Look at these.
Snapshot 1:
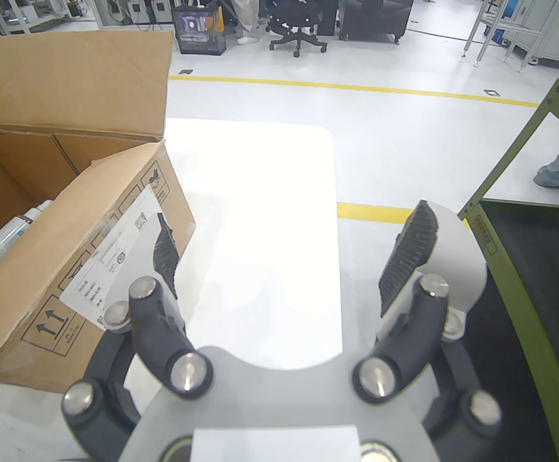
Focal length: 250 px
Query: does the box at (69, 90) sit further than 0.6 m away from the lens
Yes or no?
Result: No.
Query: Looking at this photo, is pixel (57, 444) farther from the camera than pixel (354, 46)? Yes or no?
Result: No.
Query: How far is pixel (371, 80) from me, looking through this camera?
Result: The depth is 2.049 m.
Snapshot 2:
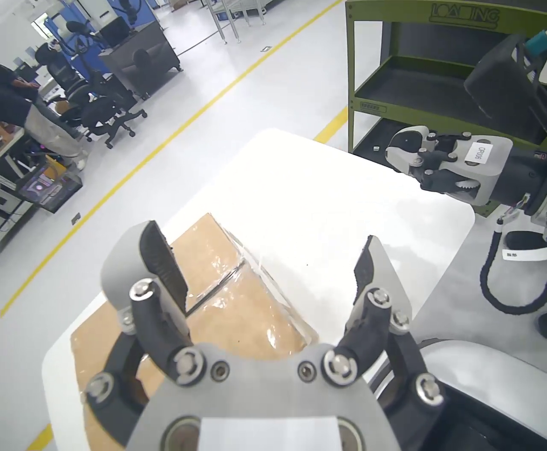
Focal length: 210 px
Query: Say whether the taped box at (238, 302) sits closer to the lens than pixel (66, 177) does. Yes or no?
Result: Yes.
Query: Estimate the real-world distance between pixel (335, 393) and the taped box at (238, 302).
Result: Best guess: 0.211 m.
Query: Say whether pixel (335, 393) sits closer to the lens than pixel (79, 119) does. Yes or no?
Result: Yes.
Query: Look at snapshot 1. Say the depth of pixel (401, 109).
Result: 1.764 m from the camera.
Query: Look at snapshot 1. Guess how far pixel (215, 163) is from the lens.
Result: 0.489 m.
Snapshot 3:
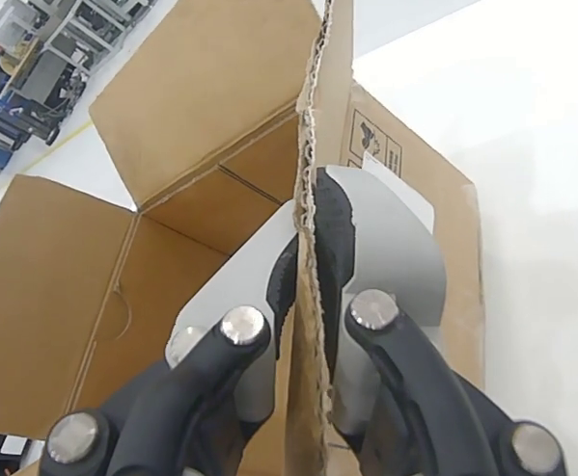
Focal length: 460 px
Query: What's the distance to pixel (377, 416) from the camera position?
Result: 0.087 m or so.
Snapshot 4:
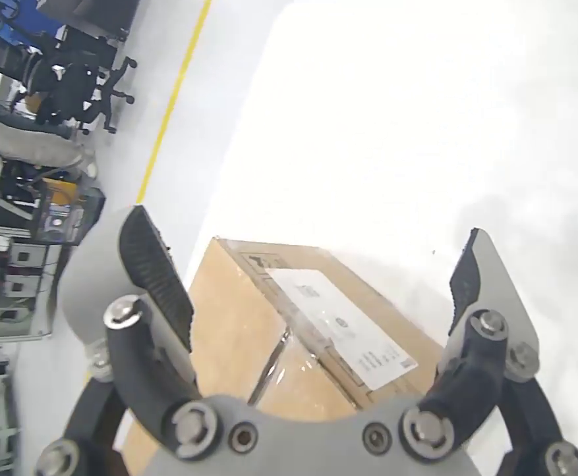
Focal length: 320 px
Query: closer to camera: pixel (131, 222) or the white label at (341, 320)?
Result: Pixel (131, 222) is in front.
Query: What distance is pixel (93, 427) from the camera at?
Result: Estimated at 0.077 m.
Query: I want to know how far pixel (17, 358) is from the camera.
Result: Roughly 4.074 m from the viewpoint.
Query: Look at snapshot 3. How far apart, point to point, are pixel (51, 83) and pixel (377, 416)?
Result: ~5.330 m
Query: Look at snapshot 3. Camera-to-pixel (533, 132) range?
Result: I'd estimate 0.353 m.
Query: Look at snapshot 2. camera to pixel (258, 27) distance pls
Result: I'd say 2.706 m.
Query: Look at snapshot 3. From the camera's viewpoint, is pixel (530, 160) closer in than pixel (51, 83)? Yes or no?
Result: Yes.
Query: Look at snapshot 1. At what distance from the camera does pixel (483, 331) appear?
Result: Somewhere near 0.740 m.
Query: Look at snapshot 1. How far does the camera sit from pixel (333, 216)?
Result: Close to 0.402 m.
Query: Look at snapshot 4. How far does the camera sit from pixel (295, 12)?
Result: It's 0.470 m away.
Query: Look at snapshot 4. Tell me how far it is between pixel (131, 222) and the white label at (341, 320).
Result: Straight line: 0.196 m.
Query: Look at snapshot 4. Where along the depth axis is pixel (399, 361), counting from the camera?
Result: 0.243 m or so.
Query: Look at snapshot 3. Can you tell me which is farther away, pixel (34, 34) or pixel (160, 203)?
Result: Pixel (34, 34) is farther.
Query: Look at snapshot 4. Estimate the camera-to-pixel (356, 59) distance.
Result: I'd say 0.390 m.
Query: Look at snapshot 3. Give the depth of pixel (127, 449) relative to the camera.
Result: Depth: 0.069 m.
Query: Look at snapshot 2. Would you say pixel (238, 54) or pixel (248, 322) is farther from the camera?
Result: My answer is pixel (238, 54).
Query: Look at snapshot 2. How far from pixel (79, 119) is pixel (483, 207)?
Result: The distance is about 4.024 m.
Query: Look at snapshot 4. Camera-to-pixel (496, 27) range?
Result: 0.279 m from the camera.
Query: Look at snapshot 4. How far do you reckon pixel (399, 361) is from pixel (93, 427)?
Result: About 0.217 m, straight-line.
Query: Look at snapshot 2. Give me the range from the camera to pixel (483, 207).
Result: I'd estimate 0.760 m.
